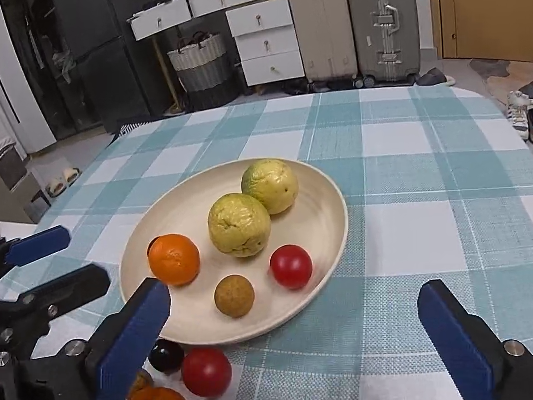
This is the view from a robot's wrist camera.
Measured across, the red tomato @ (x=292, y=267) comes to 3.0 centimetres.
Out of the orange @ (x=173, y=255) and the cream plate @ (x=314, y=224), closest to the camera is the orange.
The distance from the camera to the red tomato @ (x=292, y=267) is 19.6 centimetres.
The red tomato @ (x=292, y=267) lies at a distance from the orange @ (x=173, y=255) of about 9.1 centimetres.
